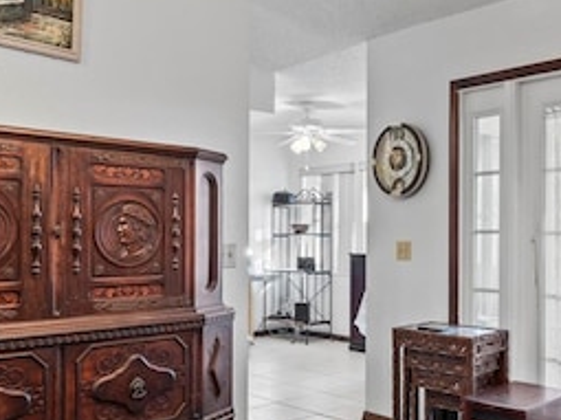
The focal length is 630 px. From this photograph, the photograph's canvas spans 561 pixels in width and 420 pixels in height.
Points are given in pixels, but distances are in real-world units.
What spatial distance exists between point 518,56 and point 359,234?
4.70 metres

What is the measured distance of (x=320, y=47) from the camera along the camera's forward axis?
4736 millimetres

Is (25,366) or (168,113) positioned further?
(168,113)

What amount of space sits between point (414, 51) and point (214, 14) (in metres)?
1.51

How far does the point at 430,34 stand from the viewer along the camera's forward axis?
4.04 m

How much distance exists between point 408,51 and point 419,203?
1.01 meters

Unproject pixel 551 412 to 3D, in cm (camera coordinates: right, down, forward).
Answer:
(136, 102, 295)

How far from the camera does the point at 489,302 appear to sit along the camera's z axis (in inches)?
143

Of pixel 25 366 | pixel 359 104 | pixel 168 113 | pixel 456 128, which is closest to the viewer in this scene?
pixel 25 366

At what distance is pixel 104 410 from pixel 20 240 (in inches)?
24.6

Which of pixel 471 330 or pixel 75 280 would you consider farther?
pixel 471 330

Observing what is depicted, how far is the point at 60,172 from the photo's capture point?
7.30 ft

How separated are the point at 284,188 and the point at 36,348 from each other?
691 cm

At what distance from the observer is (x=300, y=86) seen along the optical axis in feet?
19.6

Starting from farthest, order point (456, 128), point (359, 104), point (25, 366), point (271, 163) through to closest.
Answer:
point (271, 163)
point (359, 104)
point (456, 128)
point (25, 366)

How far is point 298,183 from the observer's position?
8.89 m

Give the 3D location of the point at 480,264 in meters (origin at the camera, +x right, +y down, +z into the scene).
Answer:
(1.23, 0.34, 3.69)

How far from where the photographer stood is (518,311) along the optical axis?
3.43 metres

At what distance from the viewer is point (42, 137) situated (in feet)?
7.19

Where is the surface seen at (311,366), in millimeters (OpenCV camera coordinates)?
(342, 1592, 6348)

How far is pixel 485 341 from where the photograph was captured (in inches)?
128

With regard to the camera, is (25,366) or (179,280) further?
(179,280)

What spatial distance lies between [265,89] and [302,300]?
12.0 feet
